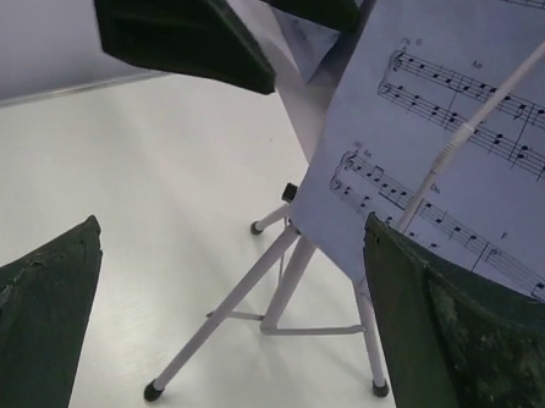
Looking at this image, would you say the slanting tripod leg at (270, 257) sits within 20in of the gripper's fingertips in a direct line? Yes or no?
Yes.
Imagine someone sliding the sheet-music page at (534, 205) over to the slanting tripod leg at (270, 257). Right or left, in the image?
Left.
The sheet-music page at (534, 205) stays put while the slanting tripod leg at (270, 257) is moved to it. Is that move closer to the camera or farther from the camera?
Closer.
